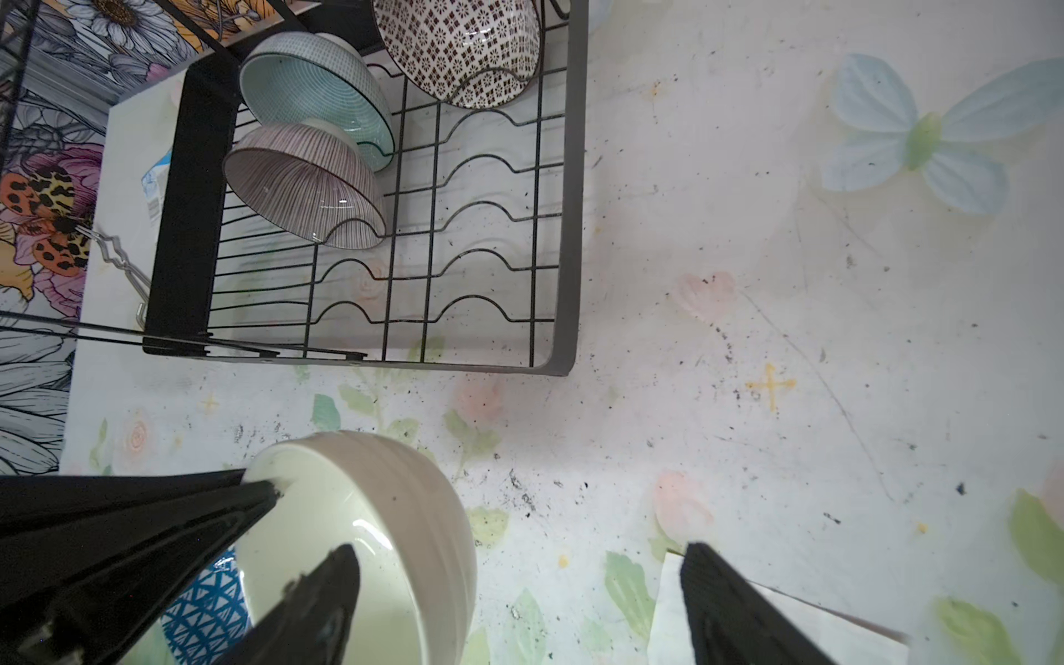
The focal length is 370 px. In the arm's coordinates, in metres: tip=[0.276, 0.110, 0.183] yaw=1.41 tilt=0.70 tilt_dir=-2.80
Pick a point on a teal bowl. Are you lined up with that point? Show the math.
Teal bowl: pixel (311, 81)
Spot straight below the gripper: (613, 462)
Error right in the picture ≈ -0.216 m
Error up in the picture ≈ 0.281 m
Picture right, in the arm's axes = (cos(yaw), sin(yaw)) = (cos(1.41), sin(1.41)) = (0.160, 0.987)
Picture up, in the arm's axes = (-sin(yaw), cos(yaw)) = (-0.987, 0.160)
Move = error right · picture right + error up · picture up = -0.216 · (0.160, 0.987) + 0.281 · (-0.987, 0.160) = (-0.312, -0.168) m
New position = tip + move = (0.276, 0.110) + (-0.312, -0.168) = (-0.036, -0.058) m
Distance to move = √((-0.312)² + (-0.168)²) = 0.354 m
Lined up (within 0.02 m)? 0.354 ≥ 0.02, so no
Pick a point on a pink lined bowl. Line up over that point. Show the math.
Pink lined bowl: pixel (299, 183)
Spot straight below the gripper: (613, 462)
Error right in the picture ≈ -0.250 m
Error up in the picture ≈ 0.218 m
Picture right, in the arm's axes = (cos(yaw), sin(yaw)) = (cos(1.41), sin(1.41)) = (0.160, 0.987)
Picture up, in the arm's axes = (-sin(yaw), cos(yaw)) = (-0.987, 0.160)
Move = error right · picture right + error up · picture up = -0.250 · (0.160, 0.987) + 0.218 · (-0.987, 0.160) = (-0.255, -0.212) m
New position = tip + move = (0.276, 0.110) + (-0.255, -0.212) = (0.021, -0.102) m
Distance to move = √((-0.255)² + (-0.212)²) = 0.332 m
Already lined up (within 0.02 m)? 0.332 ≥ 0.02, so no
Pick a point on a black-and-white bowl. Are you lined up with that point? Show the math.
Black-and-white bowl: pixel (460, 51)
Spot straight below the gripper: (613, 462)
Error right in the picture ≈ -0.107 m
Error up in the picture ≈ 0.307 m
Picture right, in the arm's axes = (cos(yaw), sin(yaw)) = (cos(1.41), sin(1.41)) = (0.160, 0.987)
Picture up, in the arm's axes = (-sin(yaw), cos(yaw)) = (-0.987, 0.160)
Move = error right · picture right + error up · picture up = -0.107 · (0.160, 0.987) + 0.307 · (-0.987, 0.160) = (-0.320, -0.056) m
New position = tip + move = (0.276, 0.110) + (-0.320, -0.056) = (-0.044, 0.054) m
Distance to move = √((-0.320)² + (-0.056)²) = 0.325 m
Lined up (within 0.02 m)? 0.325 ≥ 0.02, so no
